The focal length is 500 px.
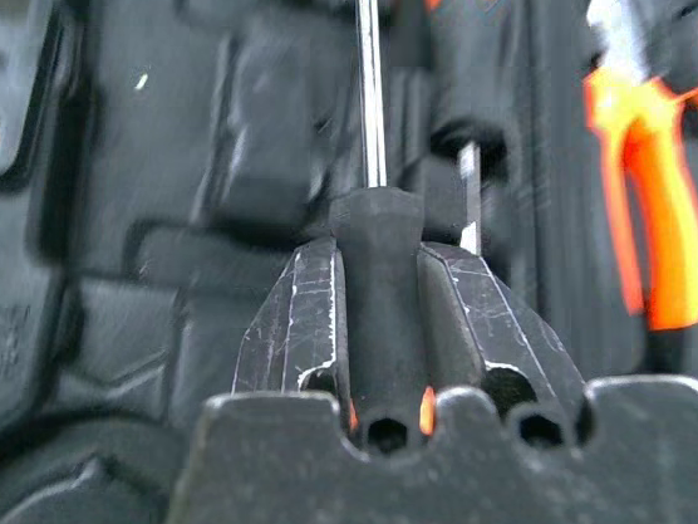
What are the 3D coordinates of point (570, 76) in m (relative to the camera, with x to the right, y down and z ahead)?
(0.073, -0.061, 0.160)

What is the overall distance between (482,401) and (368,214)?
0.183ft

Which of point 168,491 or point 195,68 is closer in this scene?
point 168,491

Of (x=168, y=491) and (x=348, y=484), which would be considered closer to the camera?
(x=348, y=484)

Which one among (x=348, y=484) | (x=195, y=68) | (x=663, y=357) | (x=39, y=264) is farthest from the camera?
(x=663, y=357)

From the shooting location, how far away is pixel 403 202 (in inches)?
4.11

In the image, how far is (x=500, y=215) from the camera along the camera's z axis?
14.3 centimetres

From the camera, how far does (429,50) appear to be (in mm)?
147

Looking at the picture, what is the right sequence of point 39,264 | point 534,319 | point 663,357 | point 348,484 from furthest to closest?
point 663,357
point 39,264
point 534,319
point 348,484

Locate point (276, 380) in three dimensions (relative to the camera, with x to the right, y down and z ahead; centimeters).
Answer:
(-0.9, 1.4, 6.2)

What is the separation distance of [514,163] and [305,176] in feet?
0.219

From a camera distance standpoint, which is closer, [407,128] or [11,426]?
[11,426]

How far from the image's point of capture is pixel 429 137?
0.461 feet

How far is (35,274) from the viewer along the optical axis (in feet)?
0.299

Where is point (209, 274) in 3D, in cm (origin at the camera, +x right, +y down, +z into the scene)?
(-3.1, 0.3, 10.9)

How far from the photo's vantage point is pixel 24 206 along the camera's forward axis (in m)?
0.094

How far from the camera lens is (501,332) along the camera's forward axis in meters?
0.069

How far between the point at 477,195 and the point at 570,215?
32 millimetres

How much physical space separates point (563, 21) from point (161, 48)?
0.424 feet

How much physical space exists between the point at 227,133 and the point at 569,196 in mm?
103

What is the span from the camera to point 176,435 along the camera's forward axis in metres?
0.099

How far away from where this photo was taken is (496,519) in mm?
43
